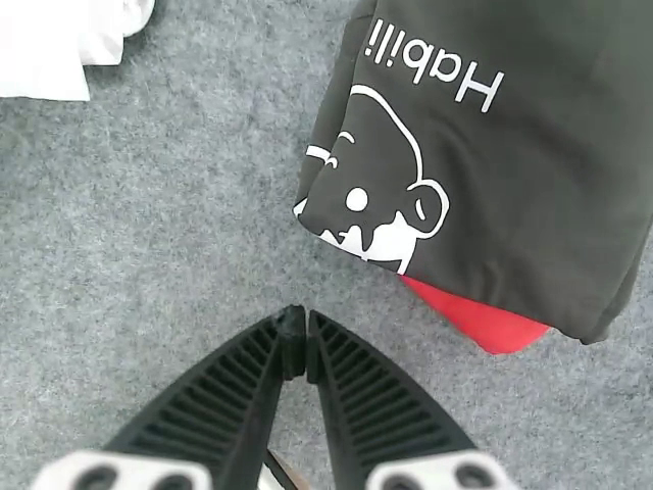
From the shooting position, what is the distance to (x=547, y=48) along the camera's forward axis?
0.206m

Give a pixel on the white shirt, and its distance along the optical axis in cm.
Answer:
(61, 42), 23.3 cm

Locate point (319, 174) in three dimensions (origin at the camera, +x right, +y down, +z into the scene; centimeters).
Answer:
(-0.2, -3.2, 22.0)

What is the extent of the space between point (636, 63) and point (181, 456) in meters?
0.229

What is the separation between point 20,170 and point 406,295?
0.219 metres

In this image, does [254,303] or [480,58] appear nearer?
[480,58]

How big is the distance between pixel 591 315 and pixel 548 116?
0.304 feet

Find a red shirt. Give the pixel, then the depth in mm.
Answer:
[471,314], 246 mm

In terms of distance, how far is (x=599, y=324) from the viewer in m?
0.212

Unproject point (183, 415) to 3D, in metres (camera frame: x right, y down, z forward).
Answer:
(-0.026, 0.033, 0.087)

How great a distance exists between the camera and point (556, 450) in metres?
0.292

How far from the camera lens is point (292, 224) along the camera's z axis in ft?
0.844

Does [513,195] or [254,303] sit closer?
[513,195]

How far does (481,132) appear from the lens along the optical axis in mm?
216

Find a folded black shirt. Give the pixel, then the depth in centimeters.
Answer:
(500,153), 21.5 centimeters

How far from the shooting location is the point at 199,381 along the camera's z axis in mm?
100

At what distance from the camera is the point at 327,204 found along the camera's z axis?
216 mm

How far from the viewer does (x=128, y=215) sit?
25.0 centimetres

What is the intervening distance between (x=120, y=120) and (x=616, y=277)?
9.96 inches
